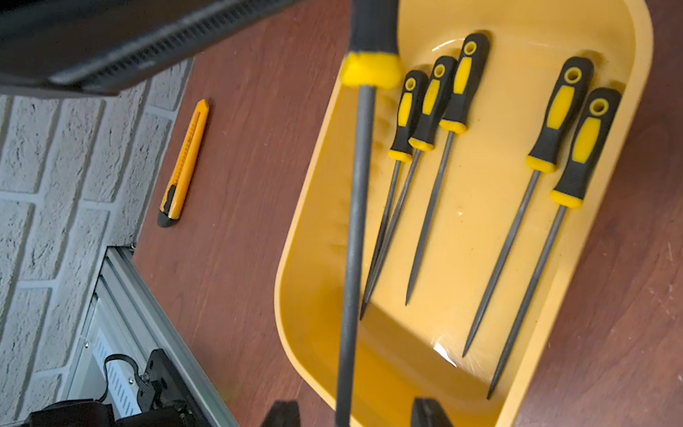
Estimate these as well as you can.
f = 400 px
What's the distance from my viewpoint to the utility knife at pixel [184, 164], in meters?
0.490
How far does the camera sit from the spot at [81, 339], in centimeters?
65.6
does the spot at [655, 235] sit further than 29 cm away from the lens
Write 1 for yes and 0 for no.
0
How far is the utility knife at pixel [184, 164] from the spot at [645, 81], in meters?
0.459
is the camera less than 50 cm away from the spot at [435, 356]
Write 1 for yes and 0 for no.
1
